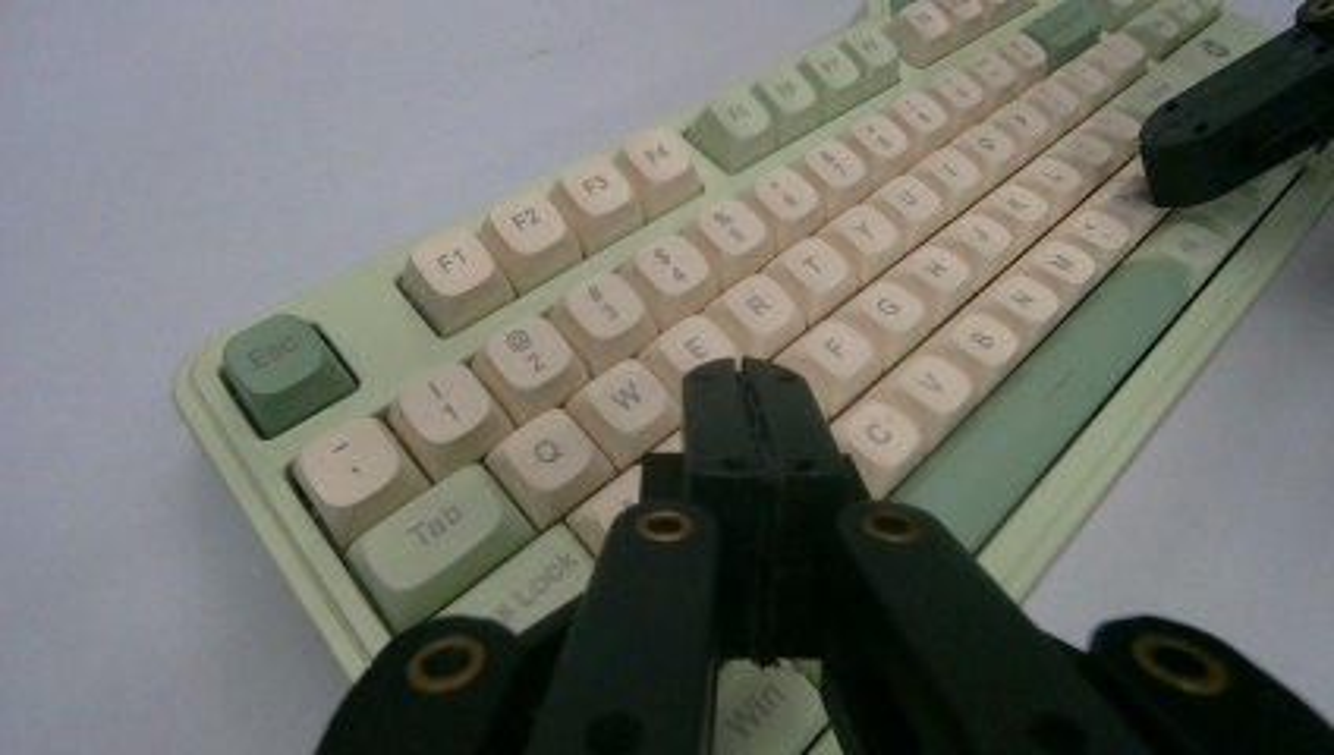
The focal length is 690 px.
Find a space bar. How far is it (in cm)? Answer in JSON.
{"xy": [970, 482], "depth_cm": 13.4}
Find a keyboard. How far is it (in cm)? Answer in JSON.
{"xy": [876, 224], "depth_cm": 16.9}
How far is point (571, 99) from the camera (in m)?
0.241
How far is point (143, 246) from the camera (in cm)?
18.9
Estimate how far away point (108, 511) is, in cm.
14.6
